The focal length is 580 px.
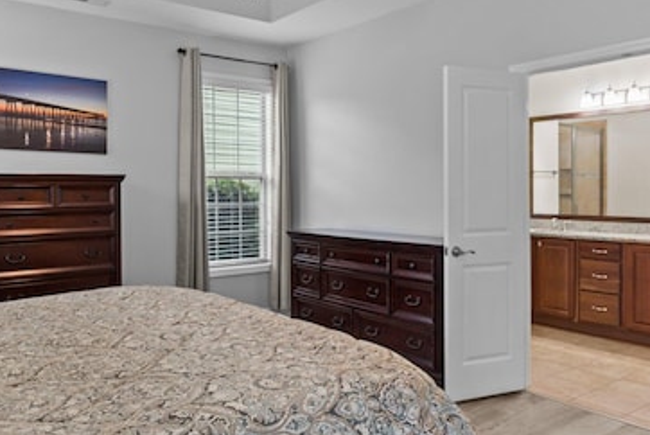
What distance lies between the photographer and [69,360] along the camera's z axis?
1.68 meters

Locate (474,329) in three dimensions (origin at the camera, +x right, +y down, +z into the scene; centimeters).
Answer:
(94, 70, 381)

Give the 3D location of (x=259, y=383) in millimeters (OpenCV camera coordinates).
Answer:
(-169, 417, 1474)

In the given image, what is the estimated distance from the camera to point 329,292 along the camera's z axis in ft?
15.1

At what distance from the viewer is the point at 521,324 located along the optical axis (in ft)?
13.1

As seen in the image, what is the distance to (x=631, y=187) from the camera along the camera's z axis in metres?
5.55

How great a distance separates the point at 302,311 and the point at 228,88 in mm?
2163

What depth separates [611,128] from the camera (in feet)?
18.7

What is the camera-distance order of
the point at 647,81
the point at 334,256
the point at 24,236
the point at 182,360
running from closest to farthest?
the point at 182,360 → the point at 24,236 → the point at 334,256 → the point at 647,81

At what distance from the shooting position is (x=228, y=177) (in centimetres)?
538

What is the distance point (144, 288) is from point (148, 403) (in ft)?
4.90

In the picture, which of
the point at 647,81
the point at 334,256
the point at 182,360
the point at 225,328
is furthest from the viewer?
the point at 647,81

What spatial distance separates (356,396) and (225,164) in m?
4.09

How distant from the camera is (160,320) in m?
2.15

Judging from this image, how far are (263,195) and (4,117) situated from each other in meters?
2.42

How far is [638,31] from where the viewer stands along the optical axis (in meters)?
3.31

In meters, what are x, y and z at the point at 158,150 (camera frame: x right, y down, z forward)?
(-1.44, -0.58, 4.87)

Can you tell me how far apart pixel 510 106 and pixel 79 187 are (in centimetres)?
298

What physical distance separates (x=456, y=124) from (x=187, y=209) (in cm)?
241

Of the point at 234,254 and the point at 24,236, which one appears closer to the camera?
the point at 24,236

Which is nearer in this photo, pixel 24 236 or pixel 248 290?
pixel 24 236

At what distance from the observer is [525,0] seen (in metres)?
3.81
